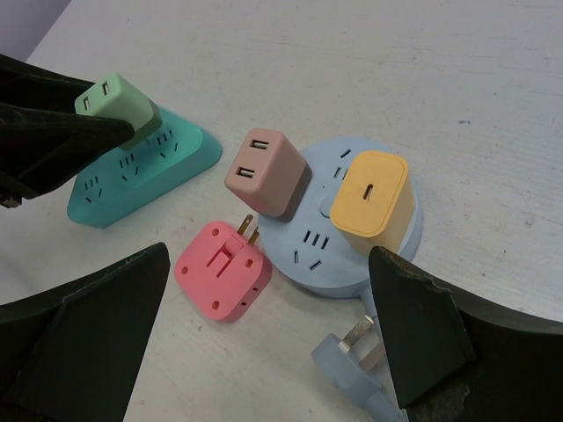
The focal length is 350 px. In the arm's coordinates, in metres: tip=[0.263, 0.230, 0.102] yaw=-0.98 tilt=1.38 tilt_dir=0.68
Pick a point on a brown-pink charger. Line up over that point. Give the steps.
Brown-pink charger: at (265, 171)
Going straight down, the gripper lands at: (311, 287)
Error right in the image ≈ -0.007 m
Error up in the image ≈ 0.052 m
Image right, in the arm's axes = (cos(yaw), sin(yaw)) = (cos(-0.98), sin(-0.98)) = (0.557, -0.830)
Image up, in the arm's axes = (-sin(yaw), cos(yaw)) = (0.830, 0.557)
Move = error right · image right + error up · image up = -0.007 · (0.557, -0.830) + 0.052 · (0.830, 0.557) = (0.039, 0.035) m
Goal = tip + move = (0.263, 0.230) + (0.039, 0.035) = (0.302, 0.265) m
Length of the move = √(0.039² + 0.035²) = 0.052 m
Lined up before moving (within 0.02 m)? 0.052 ≥ 0.02, so no
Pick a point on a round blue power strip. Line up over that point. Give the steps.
Round blue power strip: at (325, 255)
Going straight down, the gripper lands at: (311, 287)
Error right in the image ≈ 0.010 m
Error up in the image ≈ 0.019 m
Image right, in the arm's axes = (cos(yaw), sin(yaw)) = (cos(-0.98), sin(-0.98)) = (0.557, -0.830)
Image up, in the arm's axes = (-sin(yaw), cos(yaw)) = (0.830, 0.557)
Move = error right · image right + error up · image up = 0.010 · (0.557, -0.830) + 0.019 · (0.830, 0.557) = (0.021, 0.002) m
Goal = tip + move = (0.263, 0.230) + (0.021, 0.002) = (0.284, 0.232) m
Length of the move = √(0.021² + 0.002²) = 0.021 m
Lined up before moving (within 0.02 m)? 0.021 ≥ 0.02, so no
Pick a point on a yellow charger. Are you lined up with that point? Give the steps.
Yellow charger: at (369, 202)
Going straight down, the gripper lands at: (311, 287)
Error right in the image ≈ 0.044 m
Error up in the image ≈ 0.024 m
Image right, in the arm's axes = (cos(yaw), sin(yaw)) = (cos(-0.98), sin(-0.98)) = (0.557, -0.830)
Image up, in the arm's axes = (-sin(yaw), cos(yaw)) = (0.830, 0.557)
Move = error right · image right + error up · image up = 0.044 · (0.557, -0.830) + 0.024 · (0.830, 0.557) = (0.044, -0.023) m
Goal = tip + move = (0.263, 0.230) + (0.044, -0.023) = (0.307, 0.207) m
Length of the move = √(0.044² + (-0.023)²) = 0.050 m
Lined up (within 0.02 m)? 0.050 ≥ 0.02, so no
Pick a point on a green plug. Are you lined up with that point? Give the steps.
Green plug: at (115, 105)
Going straight down, the gripper lands at: (311, 287)
Error right in the image ≈ -0.112 m
Error up in the image ≈ 0.118 m
Image right, in the arm's axes = (cos(yaw), sin(yaw)) = (cos(-0.98), sin(-0.98)) = (0.557, -0.830)
Image up, in the arm's axes = (-sin(yaw), cos(yaw)) = (0.830, 0.557)
Move = error right · image right + error up · image up = -0.112 · (0.557, -0.830) + 0.118 · (0.830, 0.557) = (0.036, 0.159) m
Goal = tip + move = (0.263, 0.230) + (0.036, 0.159) = (0.299, 0.389) m
Length of the move = √(0.036² + 0.159²) = 0.163 m
Lined up (within 0.02 m)? 0.163 ≥ 0.02, so no
